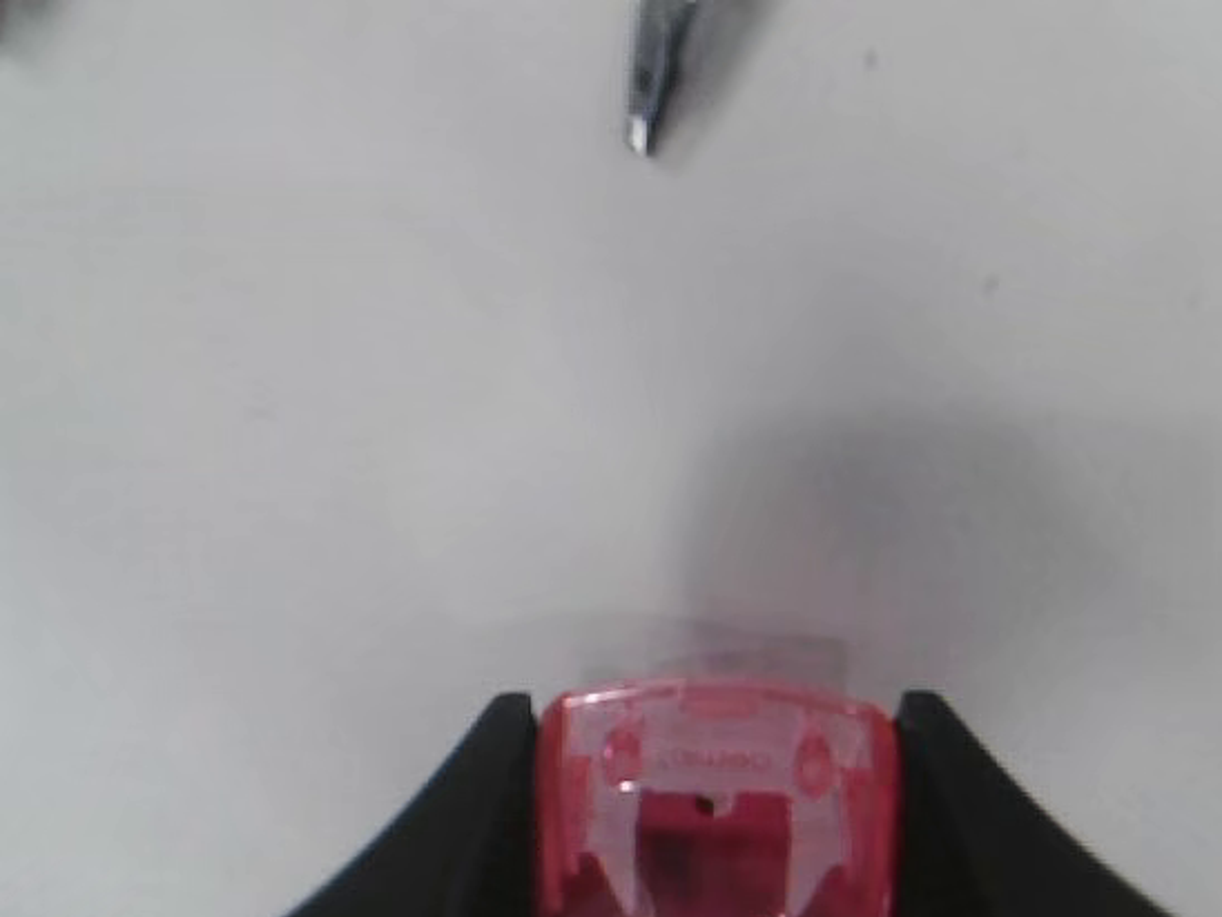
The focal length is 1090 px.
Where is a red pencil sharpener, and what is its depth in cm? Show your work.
Position in the image: (714, 857)
Edge pixels: (538, 874), (893, 874)
Apparent span = 893 - 538 = 355 px
Physical span ~ 3.3 cm
Depth = focal length * physical span / apparent span = 1090 * 3.3 / 355 = 10.1 cm
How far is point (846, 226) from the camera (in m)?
0.123
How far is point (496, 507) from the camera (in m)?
0.137
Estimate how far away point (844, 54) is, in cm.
11.8
